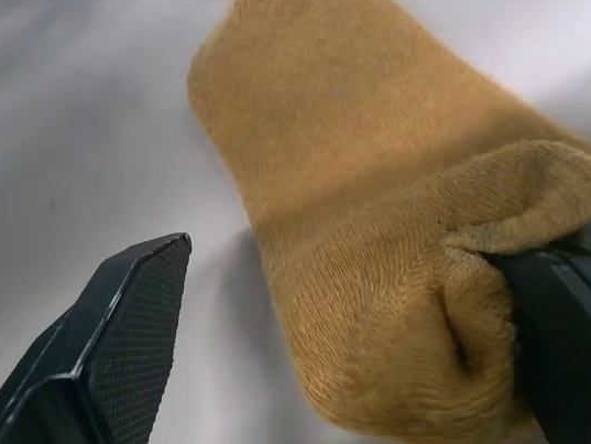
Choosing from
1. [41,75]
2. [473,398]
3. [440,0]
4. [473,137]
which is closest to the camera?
[473,398]

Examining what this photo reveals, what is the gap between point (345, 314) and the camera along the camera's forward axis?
0.08m

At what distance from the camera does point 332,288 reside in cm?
8.8

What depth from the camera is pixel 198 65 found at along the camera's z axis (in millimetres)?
145

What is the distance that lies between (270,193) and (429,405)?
0.06 meters

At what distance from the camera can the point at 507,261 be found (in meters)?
0.08

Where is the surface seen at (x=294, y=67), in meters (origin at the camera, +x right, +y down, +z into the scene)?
(0.000, -0.047, 0.131)

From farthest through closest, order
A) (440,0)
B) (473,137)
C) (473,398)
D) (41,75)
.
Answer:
1. (41,75)
2. (440,0)
3. (473,137)
4. (473,398)

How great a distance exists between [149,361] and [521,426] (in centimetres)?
6.4

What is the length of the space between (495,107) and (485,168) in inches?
1.17

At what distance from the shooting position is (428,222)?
0.285 ft

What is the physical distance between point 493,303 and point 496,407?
0.02 meters

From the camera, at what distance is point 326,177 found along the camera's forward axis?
11.3 centimetres

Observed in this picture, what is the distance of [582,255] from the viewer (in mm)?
69

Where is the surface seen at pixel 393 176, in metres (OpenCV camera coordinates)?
(0.024, -0.011, 0.107)

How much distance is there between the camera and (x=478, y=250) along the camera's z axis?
7.9 cm

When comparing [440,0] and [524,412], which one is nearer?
[524,412]

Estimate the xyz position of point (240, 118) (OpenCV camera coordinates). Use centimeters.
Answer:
(-1.6, -3.1, 13.0)

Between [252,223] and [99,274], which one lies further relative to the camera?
[252,223]

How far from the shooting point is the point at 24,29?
0.689ft

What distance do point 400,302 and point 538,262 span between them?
0.95 inches

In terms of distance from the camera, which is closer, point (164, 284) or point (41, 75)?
point (164, 284)

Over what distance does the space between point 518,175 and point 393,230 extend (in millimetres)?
26
